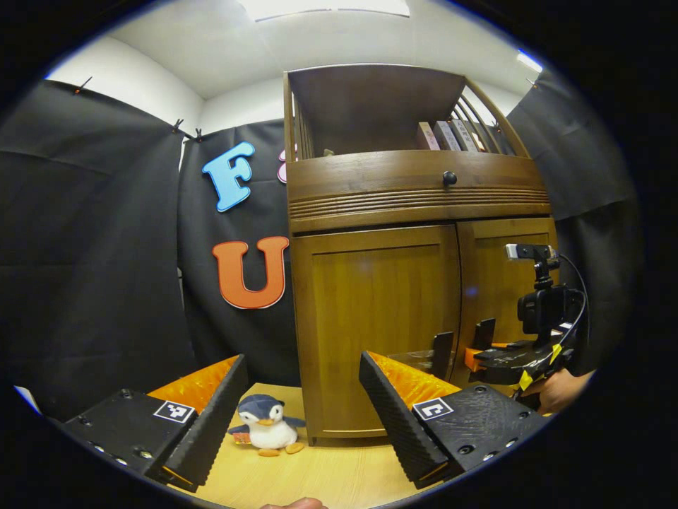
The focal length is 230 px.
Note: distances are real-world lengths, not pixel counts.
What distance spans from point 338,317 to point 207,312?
69.8 centimetres

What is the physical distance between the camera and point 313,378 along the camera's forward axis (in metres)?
0.33

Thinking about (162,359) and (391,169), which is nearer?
(391,169)

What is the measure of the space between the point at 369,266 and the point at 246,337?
704 millimetres

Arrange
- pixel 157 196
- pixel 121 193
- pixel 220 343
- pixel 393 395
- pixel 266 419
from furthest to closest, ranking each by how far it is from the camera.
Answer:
pixel 220 343, pixel 157 196, pixel 121 193, pixel 266 419, pixel 393 395

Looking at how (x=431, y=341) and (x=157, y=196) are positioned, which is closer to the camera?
(x=431, y=341)

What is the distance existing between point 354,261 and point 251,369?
802mm

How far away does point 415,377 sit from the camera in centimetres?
10.2

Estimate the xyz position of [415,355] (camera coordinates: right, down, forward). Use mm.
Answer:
(135, 191, 332)

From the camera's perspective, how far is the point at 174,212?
2.285ft

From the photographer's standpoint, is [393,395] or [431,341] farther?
[431,341]

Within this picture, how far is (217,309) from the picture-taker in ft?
2.53

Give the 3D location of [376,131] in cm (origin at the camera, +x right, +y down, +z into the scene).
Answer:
(15.7, -52.4, 73.5)

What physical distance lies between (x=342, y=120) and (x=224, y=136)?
0.58m

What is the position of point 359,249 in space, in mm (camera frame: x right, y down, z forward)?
(31, -8, 327)

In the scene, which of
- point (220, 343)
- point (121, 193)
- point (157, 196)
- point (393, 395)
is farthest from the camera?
point (220, 343)

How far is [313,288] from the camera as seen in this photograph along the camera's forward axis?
0.33 metres

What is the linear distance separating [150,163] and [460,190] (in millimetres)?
976

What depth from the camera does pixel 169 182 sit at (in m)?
0.67

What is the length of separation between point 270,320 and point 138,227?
62.5 cm

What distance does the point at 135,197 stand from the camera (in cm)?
51.6

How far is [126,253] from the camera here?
476mm

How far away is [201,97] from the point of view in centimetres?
113.8
